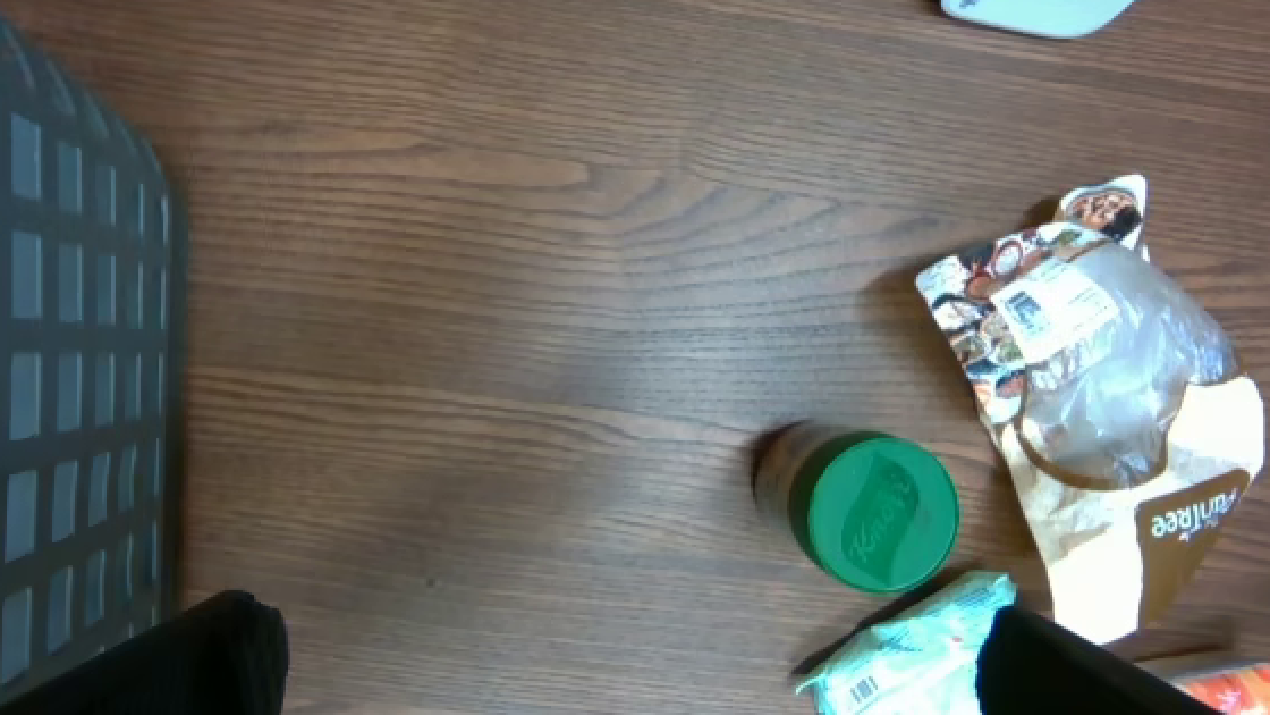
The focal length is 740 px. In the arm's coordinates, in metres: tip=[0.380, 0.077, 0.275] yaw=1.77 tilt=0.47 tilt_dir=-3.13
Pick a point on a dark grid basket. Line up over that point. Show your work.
Dark grid basket: at (41, 225)
Where the gripper would land: (572, 444)
Gap right in the picture ≈ -0.165 m
Gap up in the picture ≈ 0.078 m
Picture right, in the arm's axes = (cos(yaw), sin(yaw)) = (cos(1.77), sin(1.77)) = (-0.198, 0.980)
Picture up, in the arm's axes = (-sin(yaw), cos(yaw)) = (-0.980, -0.198)
Move = gap right * picture right + gap up * picture up = -0.165 * (-0.198, 0.980) + 0.078 * (-0.980, -0.198) = (-0.044, -0.177) m
Target = tip + move = (0.380, 0.077) + (-0.044, -0.177) = (0.336, -0.100) m
Length of the move = sqrt((-0.044)^2 + (-0.177)^2) = 0.182 m
Already lined up (within 0.02 m)? 0.182 >= 0.02, so no
